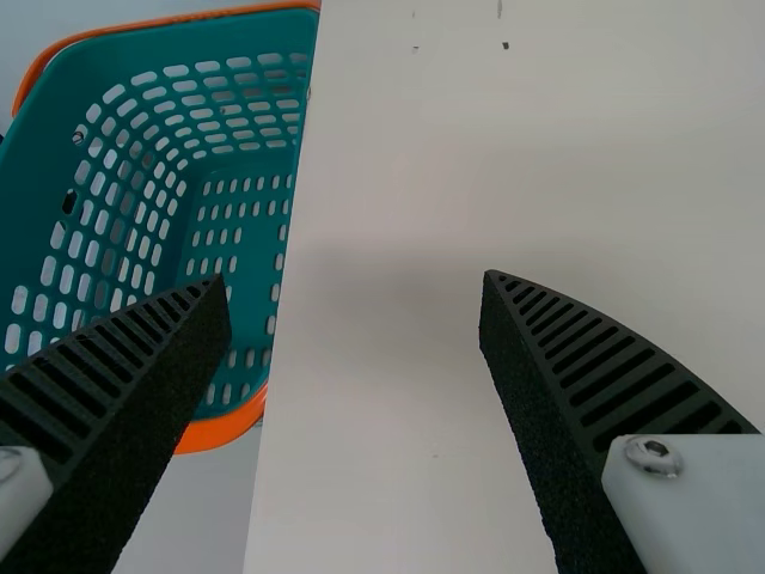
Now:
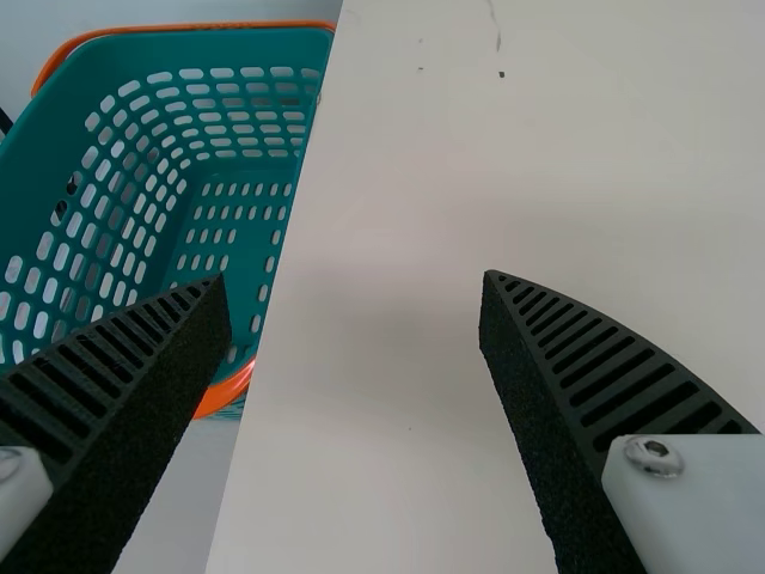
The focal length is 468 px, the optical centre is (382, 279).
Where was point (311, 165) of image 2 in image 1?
[307, 167]
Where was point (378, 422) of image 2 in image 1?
[403, 445]
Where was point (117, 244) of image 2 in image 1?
[122, 258]
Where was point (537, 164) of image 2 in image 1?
[552, 143]
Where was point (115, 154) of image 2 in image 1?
[108, 165]
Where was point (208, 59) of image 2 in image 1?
[191, 53]
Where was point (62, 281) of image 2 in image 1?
[71, 304]
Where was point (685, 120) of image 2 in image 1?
[716, 75]
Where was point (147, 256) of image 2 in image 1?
[154, 266]
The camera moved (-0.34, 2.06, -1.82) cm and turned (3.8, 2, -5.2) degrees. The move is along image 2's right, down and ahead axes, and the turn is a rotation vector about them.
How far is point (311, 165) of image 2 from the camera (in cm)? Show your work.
Same point in image 1: (307, 167)
Lens distortion: small
Without the rotation = (307, 167) rotated by (-3.8, -2, 5.2) degrees = (300, 192)
Parallax in y = 192 - 165 = 27 px
Pixels from centre = 192 - 279 = -87 px
Depth = (focal length × move down - pixels from centre × move ahead) / parallax = (468 × 2.06 - (-87) × (-1.82)) / 27 = (964.08 - 158.34) / 27 = 805.74 / 27 = 29.8 cm
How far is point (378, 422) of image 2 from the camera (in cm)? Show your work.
Same point in image 1: (403, 445)
Lens distortion: small
Without the rotation = (403, 445) rotated by (-3.8, -2, 5.2) degrees = (370, 481)
Parallax in y = 481 - 422 = 59 px
Pixels from centre = 481 - 279 = 202 px
Depth = (focal length × move down - pixels from centre × move ahead) / parallax = (468 × 2.06 - 202 × (-1.82)) / 59 = (964.08 - (-367.64)) / 59 = 1331.72 / 59 = 22.6 cm
